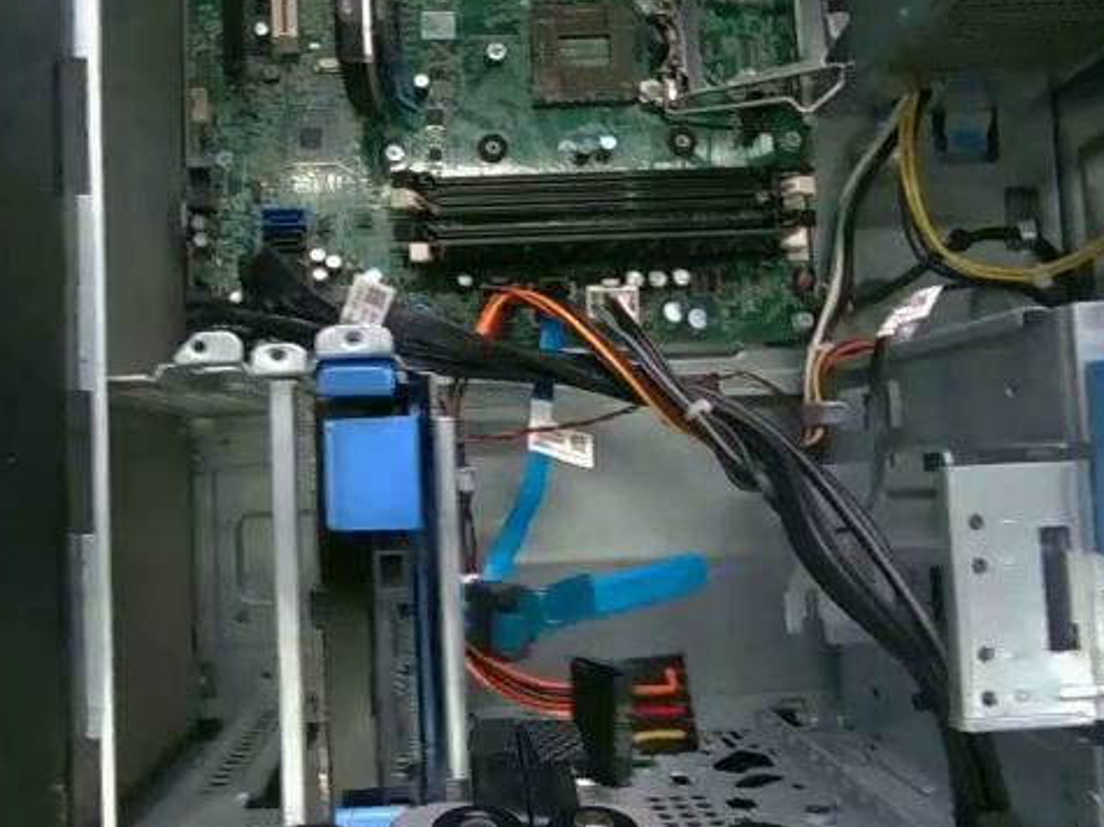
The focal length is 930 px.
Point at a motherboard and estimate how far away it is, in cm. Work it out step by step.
Pixel: (489, 61)
Edge pixels: (189, 94), (828, 94)
Span in the image = 828 - 189 = 639 px
Real span ≈ 24.6 cm
Distance from the camera = focal length × real span / span in the image = 930 × 24.6 / 639 = 35.8 cm
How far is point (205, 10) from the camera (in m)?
0.36
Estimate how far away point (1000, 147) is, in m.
0.38
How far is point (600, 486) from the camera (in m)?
0.37
